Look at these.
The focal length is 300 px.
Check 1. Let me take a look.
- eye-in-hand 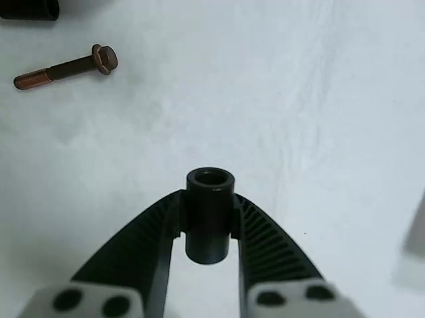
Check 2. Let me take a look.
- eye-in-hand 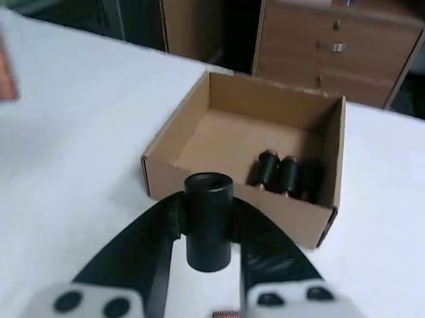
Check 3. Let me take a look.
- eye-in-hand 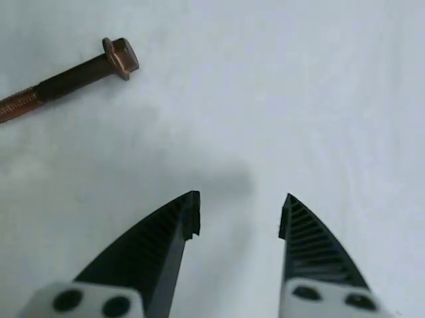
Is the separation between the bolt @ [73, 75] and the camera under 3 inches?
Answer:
no
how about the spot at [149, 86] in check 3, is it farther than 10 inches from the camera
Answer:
no
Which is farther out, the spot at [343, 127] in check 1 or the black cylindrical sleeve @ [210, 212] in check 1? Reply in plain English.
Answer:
The spot at [343, 127] in check 1 is farther.
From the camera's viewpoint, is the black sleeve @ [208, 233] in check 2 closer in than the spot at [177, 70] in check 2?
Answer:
yes
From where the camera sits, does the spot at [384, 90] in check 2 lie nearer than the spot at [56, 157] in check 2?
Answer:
no
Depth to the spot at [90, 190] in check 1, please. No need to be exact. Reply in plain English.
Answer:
It's 9 inches away.
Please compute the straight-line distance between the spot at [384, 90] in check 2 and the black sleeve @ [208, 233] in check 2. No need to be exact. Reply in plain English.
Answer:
I get 43 inches.
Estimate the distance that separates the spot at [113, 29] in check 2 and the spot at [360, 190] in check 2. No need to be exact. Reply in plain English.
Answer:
It comes to 42 inches.
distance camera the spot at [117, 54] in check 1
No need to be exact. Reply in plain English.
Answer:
8 inches.
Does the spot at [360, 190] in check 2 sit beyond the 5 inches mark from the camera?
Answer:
yes
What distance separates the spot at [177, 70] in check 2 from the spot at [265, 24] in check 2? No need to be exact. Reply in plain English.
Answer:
Around 28 inches.
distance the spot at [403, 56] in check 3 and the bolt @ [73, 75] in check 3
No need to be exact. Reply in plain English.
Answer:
My estimate is 6 inches.
